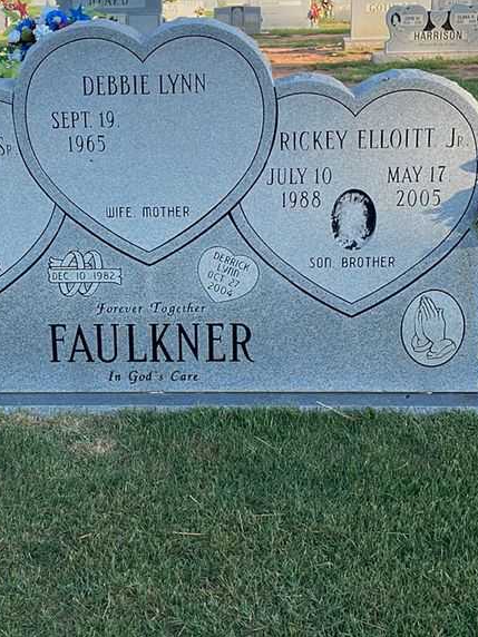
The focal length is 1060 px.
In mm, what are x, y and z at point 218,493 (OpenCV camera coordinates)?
(-76, 655, 3979)

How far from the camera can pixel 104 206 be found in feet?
15.5

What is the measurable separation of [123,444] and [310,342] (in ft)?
3.33

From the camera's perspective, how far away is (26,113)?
182 inches

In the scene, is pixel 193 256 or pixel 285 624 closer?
pixel 285 624

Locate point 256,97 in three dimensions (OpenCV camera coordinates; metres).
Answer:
(0.08, -0.96, 4.62)

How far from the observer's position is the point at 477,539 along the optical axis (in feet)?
12.1

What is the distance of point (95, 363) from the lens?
491 centimetres

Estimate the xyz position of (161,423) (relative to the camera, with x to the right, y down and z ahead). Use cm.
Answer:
(-34, 46, 461)

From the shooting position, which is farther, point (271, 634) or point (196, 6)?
point (196, 6)

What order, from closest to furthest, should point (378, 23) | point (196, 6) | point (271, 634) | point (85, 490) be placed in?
point (271, 634) < point (85, 490) < point (378, 23) < point (196, 6)

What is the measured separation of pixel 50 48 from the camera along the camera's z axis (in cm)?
456

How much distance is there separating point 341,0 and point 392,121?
24361 mm

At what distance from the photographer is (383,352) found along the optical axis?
491 cm

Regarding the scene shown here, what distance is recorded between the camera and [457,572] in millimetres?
3502

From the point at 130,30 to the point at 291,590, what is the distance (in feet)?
8.36

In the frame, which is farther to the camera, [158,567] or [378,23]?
[378,23]

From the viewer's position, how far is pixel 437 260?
480 cm

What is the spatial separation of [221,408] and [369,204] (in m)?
1.12

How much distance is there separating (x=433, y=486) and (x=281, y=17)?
21869 millimetres

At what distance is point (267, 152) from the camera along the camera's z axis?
4.69 metres

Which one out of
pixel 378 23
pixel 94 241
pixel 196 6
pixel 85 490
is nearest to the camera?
pixel 85 490

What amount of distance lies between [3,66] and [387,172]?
108 inches
